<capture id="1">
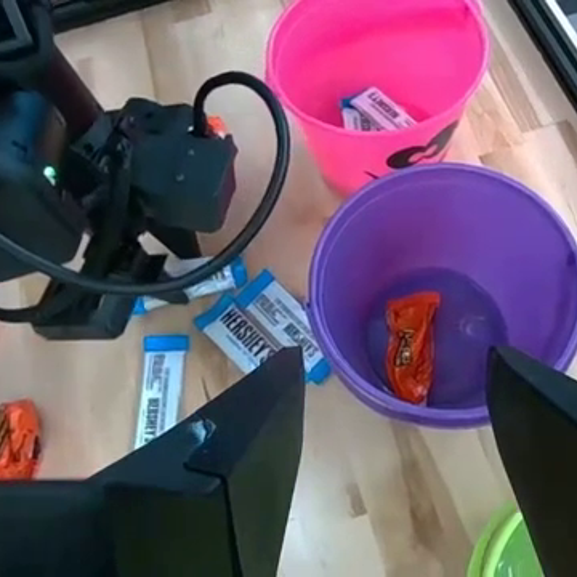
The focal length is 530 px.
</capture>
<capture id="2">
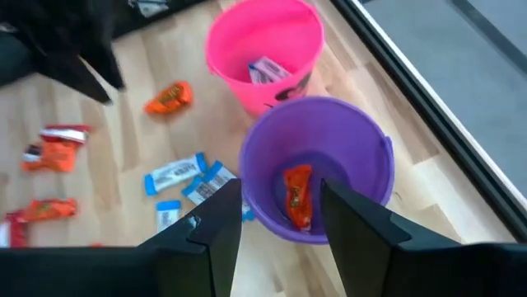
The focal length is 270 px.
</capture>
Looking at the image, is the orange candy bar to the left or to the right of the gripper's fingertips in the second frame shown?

left

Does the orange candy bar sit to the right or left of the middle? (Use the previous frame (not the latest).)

right

